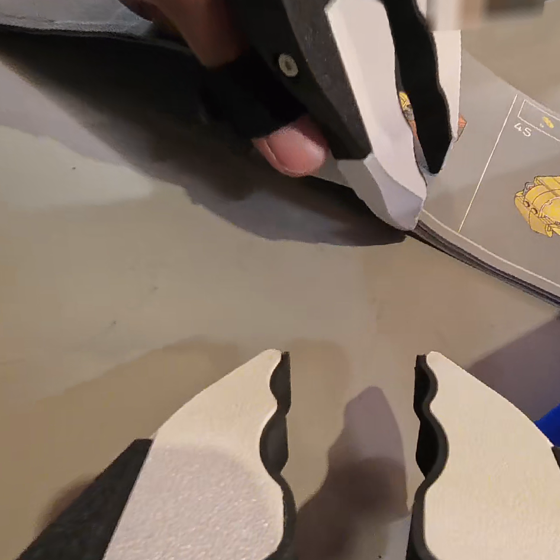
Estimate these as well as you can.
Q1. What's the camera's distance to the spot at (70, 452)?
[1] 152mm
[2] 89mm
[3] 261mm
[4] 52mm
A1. 1

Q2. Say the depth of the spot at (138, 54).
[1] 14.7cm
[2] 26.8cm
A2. 2

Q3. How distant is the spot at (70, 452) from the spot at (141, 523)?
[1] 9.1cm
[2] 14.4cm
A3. 1

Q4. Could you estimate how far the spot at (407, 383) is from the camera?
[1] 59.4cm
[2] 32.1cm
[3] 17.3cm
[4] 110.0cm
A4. 3

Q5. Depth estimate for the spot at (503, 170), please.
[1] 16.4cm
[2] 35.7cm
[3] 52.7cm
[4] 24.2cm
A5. 4

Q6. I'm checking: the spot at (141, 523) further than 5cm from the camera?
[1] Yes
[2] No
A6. 1

